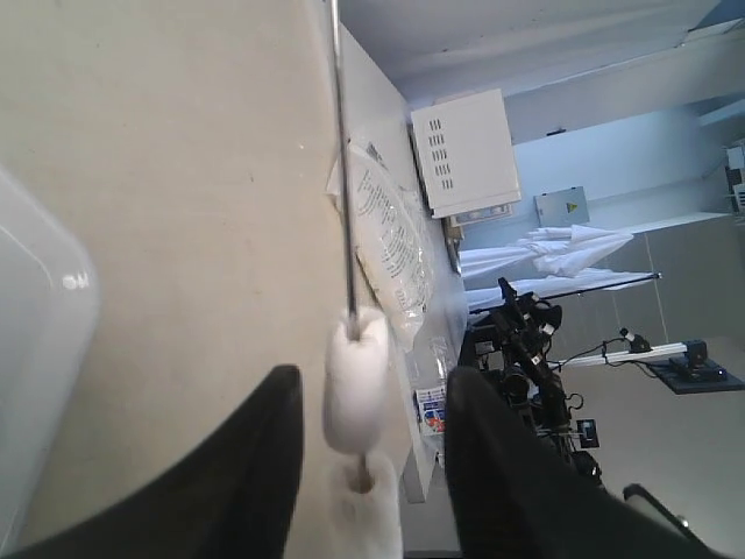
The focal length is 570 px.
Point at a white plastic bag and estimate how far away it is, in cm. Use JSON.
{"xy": [389, 239], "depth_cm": 74.3}
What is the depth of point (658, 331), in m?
4.728
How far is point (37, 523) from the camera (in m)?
0.219
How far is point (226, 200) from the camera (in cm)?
43.2
